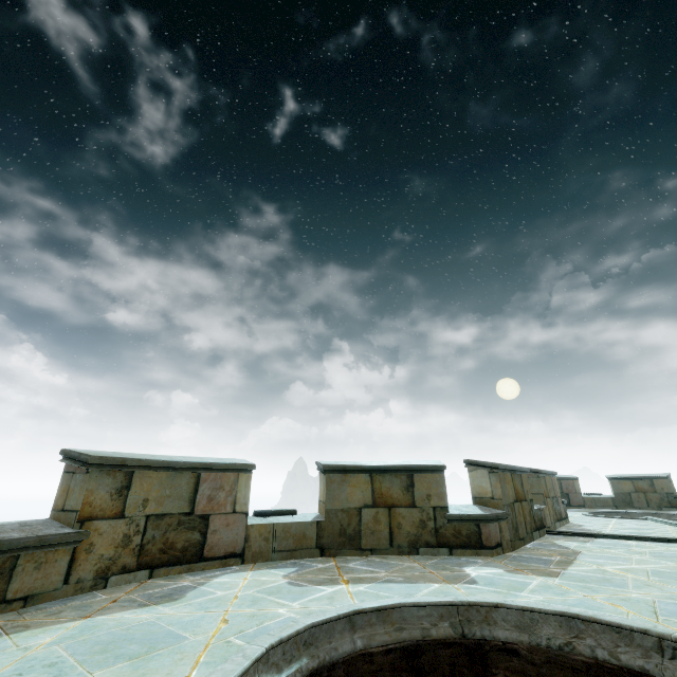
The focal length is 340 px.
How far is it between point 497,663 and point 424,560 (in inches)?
96.1

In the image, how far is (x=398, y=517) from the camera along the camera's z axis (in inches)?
234

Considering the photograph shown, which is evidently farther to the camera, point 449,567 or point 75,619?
point 449,567

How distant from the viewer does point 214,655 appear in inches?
93.1

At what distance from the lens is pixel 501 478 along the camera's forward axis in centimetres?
657

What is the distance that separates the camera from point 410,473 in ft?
20.3

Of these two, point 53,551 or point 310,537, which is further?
point 310,537

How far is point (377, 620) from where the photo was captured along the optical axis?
10.1 feet

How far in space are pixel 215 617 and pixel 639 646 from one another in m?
3.46

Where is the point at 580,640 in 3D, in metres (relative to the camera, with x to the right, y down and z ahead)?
(2.01, 2.52, 2.82)

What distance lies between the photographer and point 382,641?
2.95m

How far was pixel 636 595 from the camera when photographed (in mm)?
3598

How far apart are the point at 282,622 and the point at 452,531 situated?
12.6 feet

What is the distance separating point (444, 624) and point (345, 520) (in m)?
2.89

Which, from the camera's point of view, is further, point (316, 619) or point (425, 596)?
point (425, 596)

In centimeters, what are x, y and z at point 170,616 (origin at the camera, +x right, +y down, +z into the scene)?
(-153, 253, 309)

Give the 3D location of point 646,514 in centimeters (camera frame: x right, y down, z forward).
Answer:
(1233, 704, 1354)

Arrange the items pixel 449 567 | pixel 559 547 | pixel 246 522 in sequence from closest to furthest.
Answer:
1. pixel 449 567
2. pixel 246 522
3. pixel 559 547

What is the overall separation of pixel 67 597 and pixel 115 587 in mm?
483

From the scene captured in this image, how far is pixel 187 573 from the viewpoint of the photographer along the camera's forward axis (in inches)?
181

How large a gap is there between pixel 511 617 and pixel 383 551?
295 centimetres

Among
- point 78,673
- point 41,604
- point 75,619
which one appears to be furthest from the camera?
point 41,604

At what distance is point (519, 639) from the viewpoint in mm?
2969
